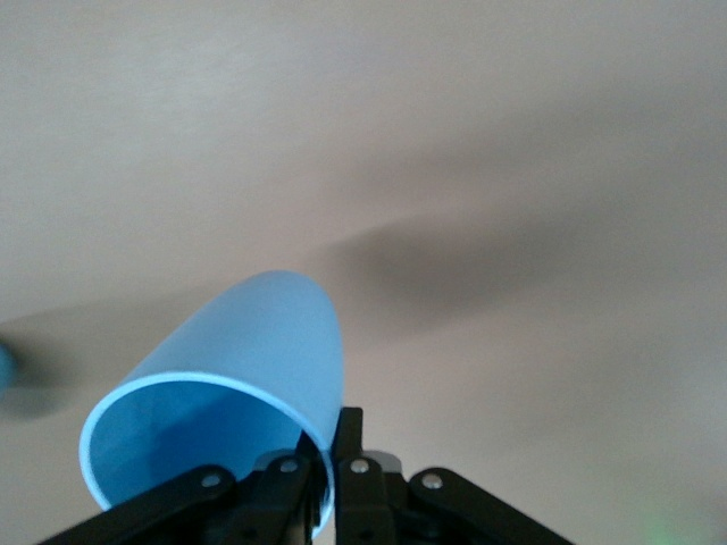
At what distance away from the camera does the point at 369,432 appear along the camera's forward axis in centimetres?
39.5

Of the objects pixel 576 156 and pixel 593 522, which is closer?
pixel 576 156

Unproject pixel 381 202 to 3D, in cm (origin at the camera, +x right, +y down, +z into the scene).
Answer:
(1.1, -5.2, 32.0)

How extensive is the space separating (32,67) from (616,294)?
1.472 feet

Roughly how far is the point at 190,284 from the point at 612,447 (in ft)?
1.324

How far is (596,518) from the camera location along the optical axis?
1.441ft

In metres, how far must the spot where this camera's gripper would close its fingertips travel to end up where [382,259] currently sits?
0.187

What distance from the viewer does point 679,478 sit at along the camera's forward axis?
0.421 metres

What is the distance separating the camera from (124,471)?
145 mm

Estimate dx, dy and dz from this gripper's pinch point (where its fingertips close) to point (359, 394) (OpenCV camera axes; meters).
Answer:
(0.005, 0.044, 0.216)

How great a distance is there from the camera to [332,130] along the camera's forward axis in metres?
0.301

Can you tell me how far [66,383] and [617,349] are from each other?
469 mm

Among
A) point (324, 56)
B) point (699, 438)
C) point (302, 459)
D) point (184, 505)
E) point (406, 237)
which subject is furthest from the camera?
point (699, 438)

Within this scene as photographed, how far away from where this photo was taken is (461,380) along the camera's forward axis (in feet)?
1.235

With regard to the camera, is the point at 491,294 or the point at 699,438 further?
the point at 699,438

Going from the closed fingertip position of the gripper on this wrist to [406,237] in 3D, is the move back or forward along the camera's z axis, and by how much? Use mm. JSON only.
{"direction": "forward", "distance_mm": 166}

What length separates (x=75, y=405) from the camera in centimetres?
38.1

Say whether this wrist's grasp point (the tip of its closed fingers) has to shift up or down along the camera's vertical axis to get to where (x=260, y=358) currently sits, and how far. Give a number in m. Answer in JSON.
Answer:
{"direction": "up", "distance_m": 0.036}

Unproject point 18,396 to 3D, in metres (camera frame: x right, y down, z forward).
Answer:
(-0.301, 0.106, 0.377)

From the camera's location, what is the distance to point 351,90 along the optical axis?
0.292 m

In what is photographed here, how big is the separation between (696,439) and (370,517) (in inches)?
17.72

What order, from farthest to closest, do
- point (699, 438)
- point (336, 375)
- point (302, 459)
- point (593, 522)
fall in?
point (593, 522) → point (699, 438) → point (336, 375) → point (302, 459)

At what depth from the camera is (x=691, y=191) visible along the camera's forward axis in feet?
1.051

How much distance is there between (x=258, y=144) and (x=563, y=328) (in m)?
0.278

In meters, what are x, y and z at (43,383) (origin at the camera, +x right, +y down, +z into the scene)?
(-0.276, 0.093, 0.372)

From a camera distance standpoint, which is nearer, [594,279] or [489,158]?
[489,158]
